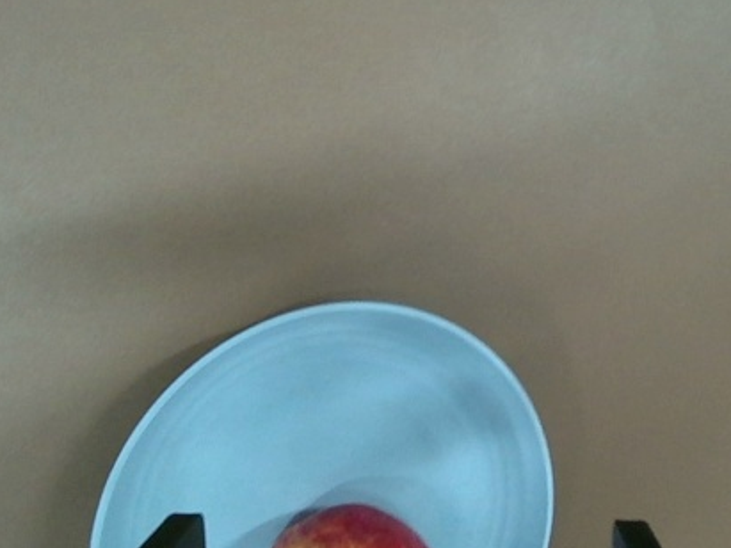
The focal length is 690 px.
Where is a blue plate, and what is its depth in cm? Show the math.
Pixel: (379, 406)
Edges: (98, 510), (552, 510)
Span in pixels = 552 - 98 = 454 px
Physical span ≈ 19.5 cm
Depth = focal length * physical span / span in pixels = 690 * 19.5 / 454 = 29.6 cm
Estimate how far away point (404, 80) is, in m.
0.313
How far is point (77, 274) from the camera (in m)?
0.263
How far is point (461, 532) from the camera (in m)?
0.330
